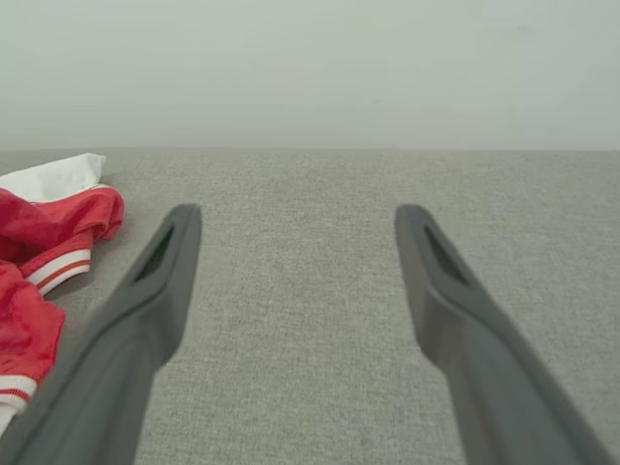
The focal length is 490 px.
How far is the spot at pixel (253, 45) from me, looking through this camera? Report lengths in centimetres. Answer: About 57.9 centimetres.
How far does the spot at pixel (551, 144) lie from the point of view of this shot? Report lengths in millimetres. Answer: About 617 millimetres.
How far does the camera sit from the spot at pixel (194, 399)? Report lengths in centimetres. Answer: About 24.7 centimetres.
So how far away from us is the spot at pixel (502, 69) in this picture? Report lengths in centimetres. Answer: About 56.8 centimetres.
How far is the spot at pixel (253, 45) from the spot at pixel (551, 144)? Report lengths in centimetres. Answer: About 39.8 centimetres.
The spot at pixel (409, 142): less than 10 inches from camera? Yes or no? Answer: No.
